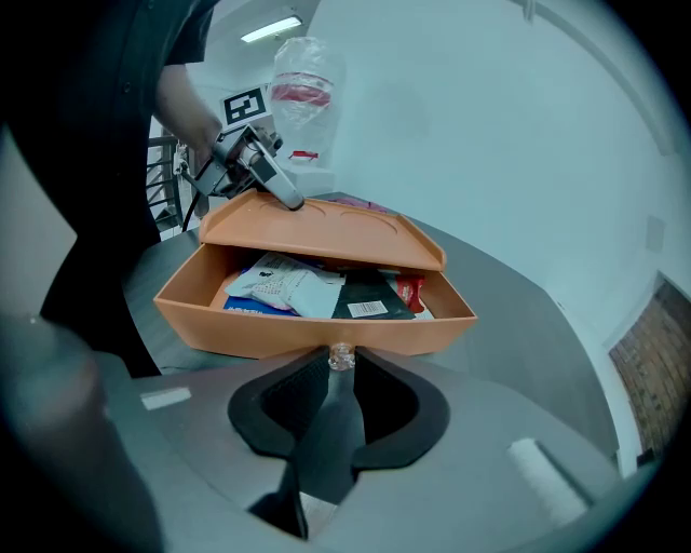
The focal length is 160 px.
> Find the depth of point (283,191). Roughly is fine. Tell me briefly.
Roughly 18 cm.
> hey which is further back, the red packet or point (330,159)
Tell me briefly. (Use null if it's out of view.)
Point (330,159) sits farther back.
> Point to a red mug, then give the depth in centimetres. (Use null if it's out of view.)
null
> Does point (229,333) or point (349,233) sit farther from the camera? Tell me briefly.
The farther one is point (349,233).
